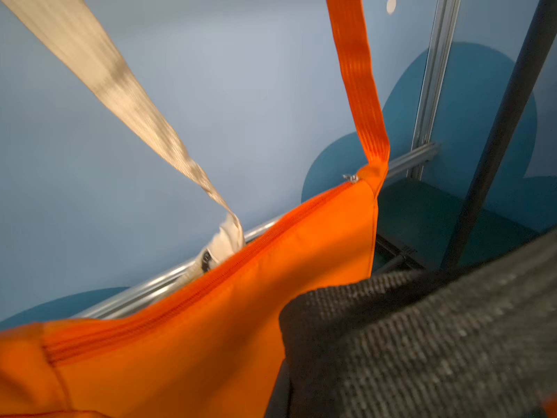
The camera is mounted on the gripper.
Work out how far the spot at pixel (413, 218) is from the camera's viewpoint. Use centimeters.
About 56.7 centimeters
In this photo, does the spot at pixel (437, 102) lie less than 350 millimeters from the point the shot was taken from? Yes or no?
No
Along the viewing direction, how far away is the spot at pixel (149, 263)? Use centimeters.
About 46.6 centimeters
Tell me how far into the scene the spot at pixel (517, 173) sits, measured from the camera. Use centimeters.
About 50.5 centimeters
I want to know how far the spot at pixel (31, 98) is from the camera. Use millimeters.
About 306 millimeters
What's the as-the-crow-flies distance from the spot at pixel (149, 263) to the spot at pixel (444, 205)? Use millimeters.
About 704 millimeters
